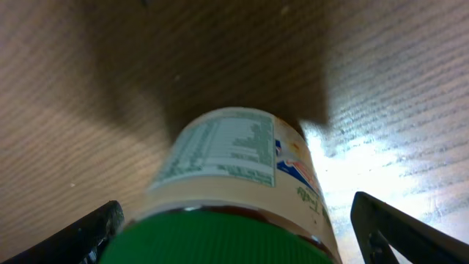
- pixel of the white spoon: White spoon not visible
